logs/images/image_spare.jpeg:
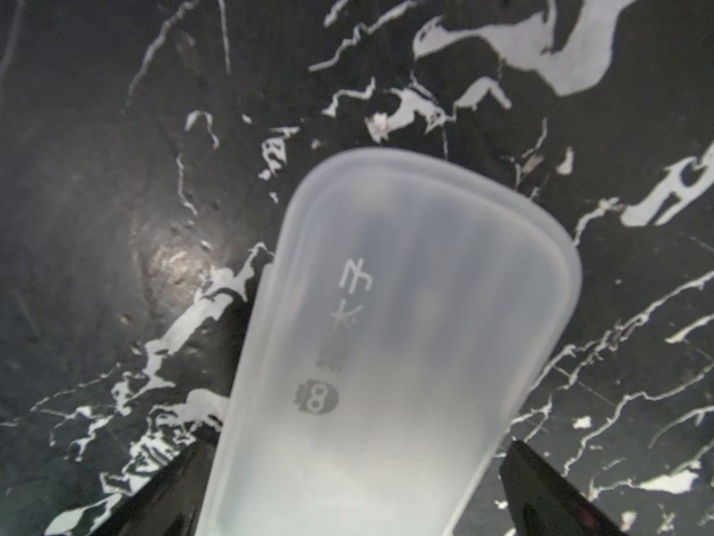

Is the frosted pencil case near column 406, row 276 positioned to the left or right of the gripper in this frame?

Right.

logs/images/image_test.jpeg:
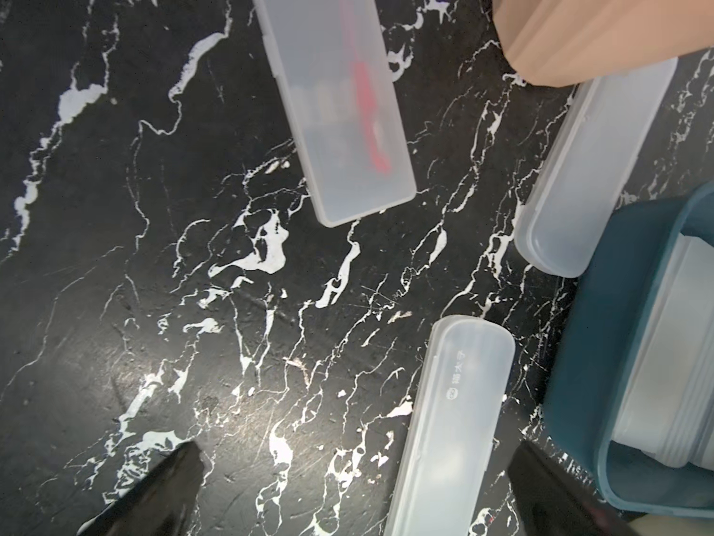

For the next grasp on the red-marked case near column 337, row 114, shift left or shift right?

Left.

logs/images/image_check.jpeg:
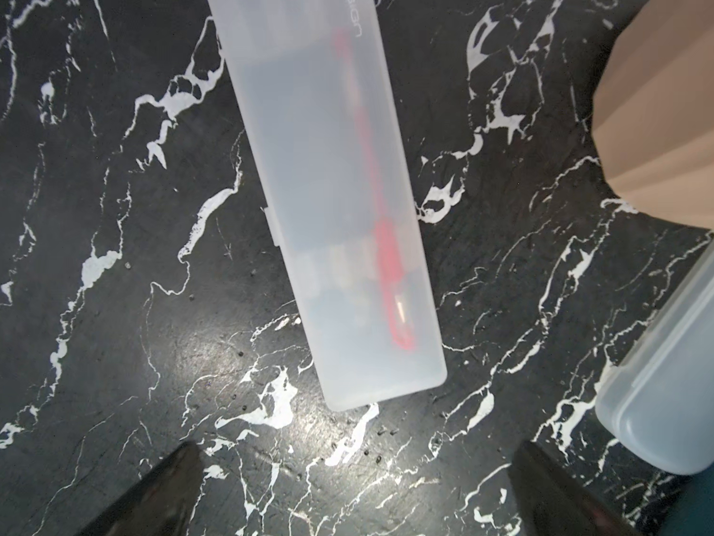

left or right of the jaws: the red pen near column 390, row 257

Right.

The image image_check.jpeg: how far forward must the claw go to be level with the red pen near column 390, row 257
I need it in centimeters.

Approx. 8.1 centimetres.

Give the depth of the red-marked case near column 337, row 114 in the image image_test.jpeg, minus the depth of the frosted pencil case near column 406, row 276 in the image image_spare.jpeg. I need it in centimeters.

10.6 centimetres.

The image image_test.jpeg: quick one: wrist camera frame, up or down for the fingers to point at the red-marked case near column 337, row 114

Up.

